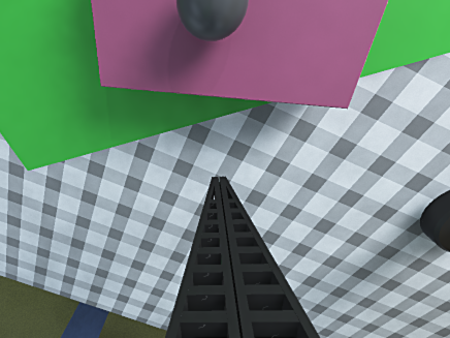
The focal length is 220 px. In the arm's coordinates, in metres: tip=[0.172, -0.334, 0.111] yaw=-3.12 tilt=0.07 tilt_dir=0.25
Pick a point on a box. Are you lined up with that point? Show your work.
Box: pixel (278, 36)
Where the gripper would land: (218, 132)
Gap right in the image ≈ 0.042 m
Gap up in the image ≈ 0.092 m
Image right, in the arm's axes = (cos(yaw), sin(yaw)) = (cos(-3.12), sin(-3.12)) = (-1.000, -0.022)
Image up, in the arm's axes = (-sin(yaw), cos(yaw)) = (0.022, -1.000)
Move = gap right × image right + gap up × image up = 0.042 × (-1.000, -0.022) + 0.092 × (0.022, -1.000) = (-0.040, -0.093) m
Target = tip + move = (0.172, -0.334) + (-0.040, -0.093) = (0.132, -0.427) m
Distance to move = √((-0.040)² + (-0.093)²) = 0.101 m
Lined up (within 0.02 m)? 0.101 ≥ 0.02, so no
